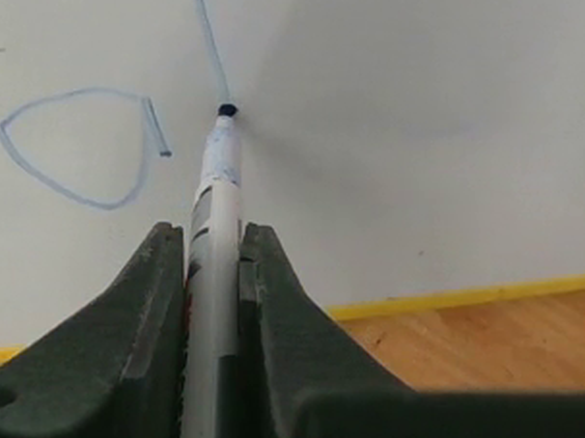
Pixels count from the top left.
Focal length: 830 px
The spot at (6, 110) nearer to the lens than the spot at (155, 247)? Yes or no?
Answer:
No.
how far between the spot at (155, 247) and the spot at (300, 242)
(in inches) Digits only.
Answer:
3.8
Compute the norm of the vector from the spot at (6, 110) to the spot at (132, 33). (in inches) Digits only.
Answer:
1.5
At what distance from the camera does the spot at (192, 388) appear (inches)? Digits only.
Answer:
4.2
